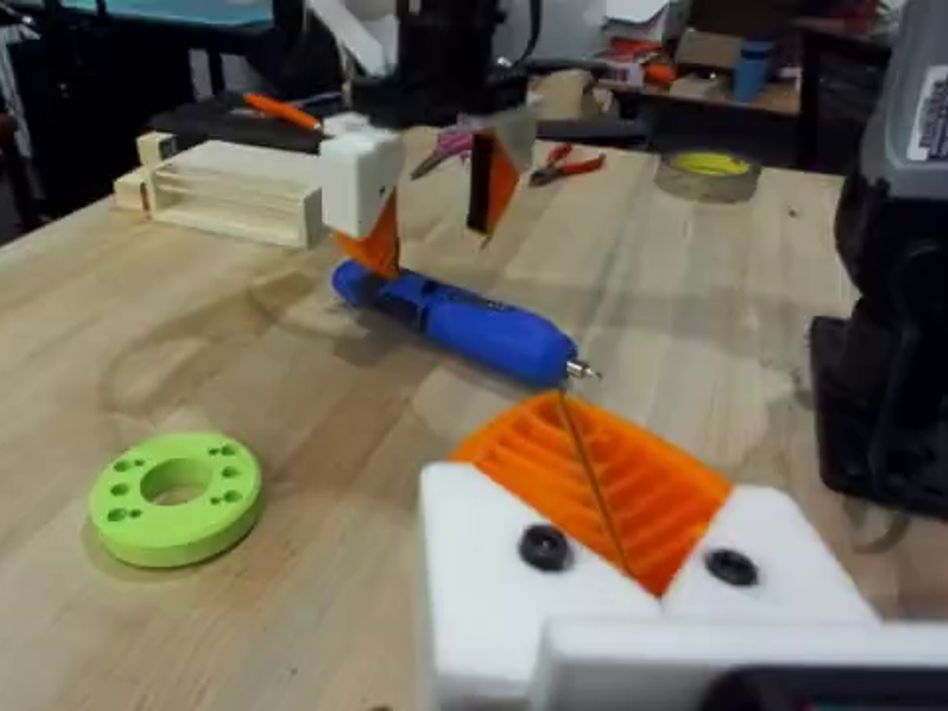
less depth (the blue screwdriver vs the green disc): The green disc
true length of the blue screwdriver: 21.2 cm
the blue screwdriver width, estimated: 4.3 cm
